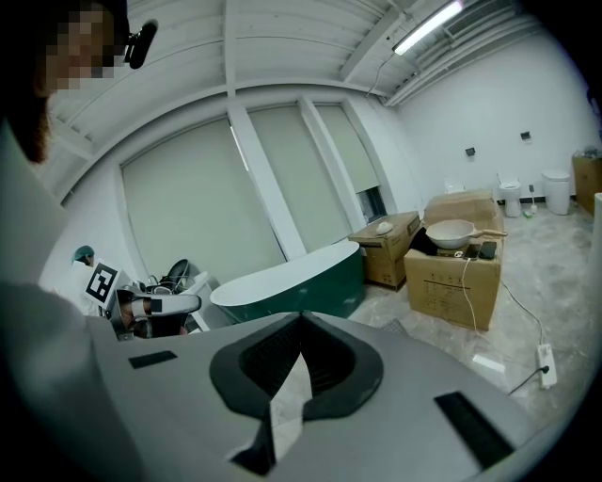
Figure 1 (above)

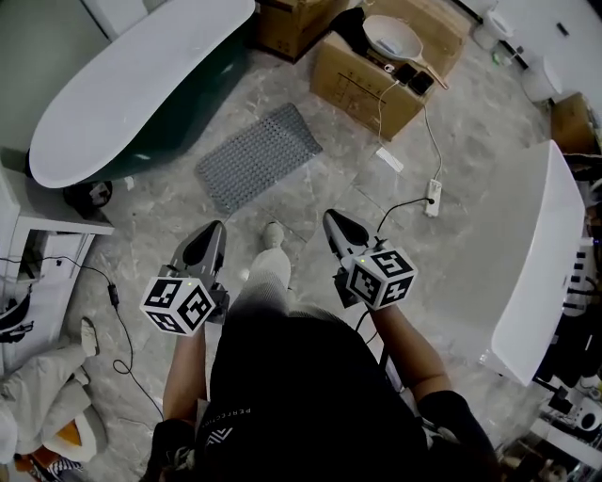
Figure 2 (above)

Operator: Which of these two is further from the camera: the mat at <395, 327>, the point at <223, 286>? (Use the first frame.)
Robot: The point at <223, 286>.
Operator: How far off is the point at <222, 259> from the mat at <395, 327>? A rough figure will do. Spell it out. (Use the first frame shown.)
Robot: One hundred sixty-five centimetres.
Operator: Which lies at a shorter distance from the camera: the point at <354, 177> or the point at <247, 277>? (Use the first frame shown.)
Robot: The point at <247, 277>.
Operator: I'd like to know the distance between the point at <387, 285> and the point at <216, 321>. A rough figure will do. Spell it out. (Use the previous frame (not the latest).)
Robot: One hundred fifty-two centimetres.
